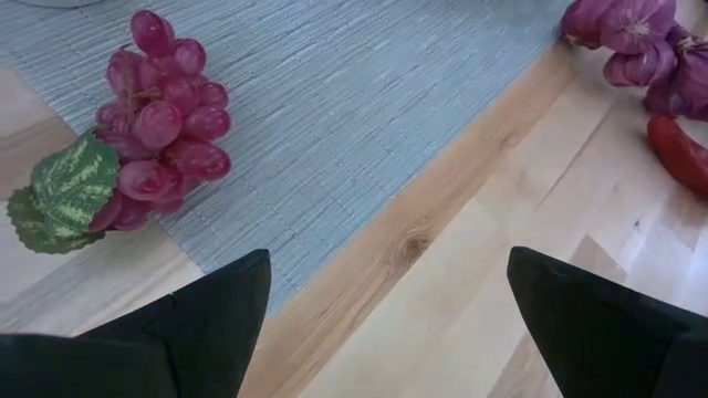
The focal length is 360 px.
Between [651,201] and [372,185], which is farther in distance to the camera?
[651,201]

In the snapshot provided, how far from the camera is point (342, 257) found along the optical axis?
222 mm

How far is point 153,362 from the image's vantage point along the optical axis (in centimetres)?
5.5

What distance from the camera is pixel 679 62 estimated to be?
0.319 meters

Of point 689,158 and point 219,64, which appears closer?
point 219,64

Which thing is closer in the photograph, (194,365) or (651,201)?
(194,365)

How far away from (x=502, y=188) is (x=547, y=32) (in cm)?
19.7

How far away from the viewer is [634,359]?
64 millimetres

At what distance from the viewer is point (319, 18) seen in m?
0.275

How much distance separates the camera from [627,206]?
31.3 centimetres

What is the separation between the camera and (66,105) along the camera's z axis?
0.201m

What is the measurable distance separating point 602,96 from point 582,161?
0.092 m

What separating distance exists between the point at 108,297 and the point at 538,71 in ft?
1.234

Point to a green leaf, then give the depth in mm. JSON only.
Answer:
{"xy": [66, 192], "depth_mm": 143}

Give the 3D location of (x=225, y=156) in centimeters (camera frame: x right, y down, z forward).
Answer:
(-6.3, -2.2, 17.1)

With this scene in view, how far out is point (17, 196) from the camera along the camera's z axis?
0.152 metres

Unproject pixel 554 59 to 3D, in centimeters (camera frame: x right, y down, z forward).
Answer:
(19.4, -14.1, 34.9)

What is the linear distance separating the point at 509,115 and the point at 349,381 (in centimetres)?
24.5
